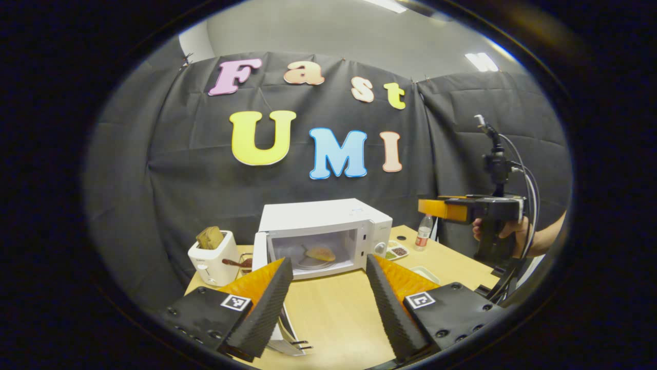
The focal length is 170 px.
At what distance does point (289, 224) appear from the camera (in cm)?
46.8

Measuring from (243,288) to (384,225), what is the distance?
524mm

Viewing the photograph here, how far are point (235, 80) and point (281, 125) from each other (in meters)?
0.473

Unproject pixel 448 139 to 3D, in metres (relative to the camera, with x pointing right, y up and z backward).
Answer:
(0.915, 0.427, -0.935)

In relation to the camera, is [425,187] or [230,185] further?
[425,187]

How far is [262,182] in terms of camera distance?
30.72 inches

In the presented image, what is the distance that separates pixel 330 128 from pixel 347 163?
0.814ft

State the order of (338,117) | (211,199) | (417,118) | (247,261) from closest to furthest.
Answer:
(247,261) < (211,199) < (338,117) < (417,118)

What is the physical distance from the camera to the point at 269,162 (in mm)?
780

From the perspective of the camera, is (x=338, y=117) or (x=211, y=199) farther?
(x=338, y=117)

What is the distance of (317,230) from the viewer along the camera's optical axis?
18.17 inches

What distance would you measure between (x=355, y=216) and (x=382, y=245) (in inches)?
6.65

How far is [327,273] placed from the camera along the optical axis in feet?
1.810

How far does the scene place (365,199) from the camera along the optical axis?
1034mm

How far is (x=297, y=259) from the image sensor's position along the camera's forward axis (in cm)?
60.5

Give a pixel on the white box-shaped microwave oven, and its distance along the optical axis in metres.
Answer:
(328, 226), 0.473 metres

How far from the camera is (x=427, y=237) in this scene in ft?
2.243

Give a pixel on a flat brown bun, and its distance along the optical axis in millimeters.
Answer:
(320, 253), 622 millimeters

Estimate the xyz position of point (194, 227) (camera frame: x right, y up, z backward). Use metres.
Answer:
(-0.708, -0.233, -0.636)
